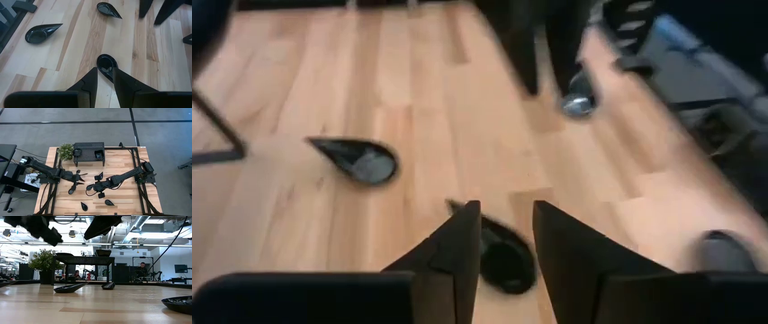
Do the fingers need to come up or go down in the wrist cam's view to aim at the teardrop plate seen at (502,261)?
down
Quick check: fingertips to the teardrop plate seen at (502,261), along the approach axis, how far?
about 10.1 cm
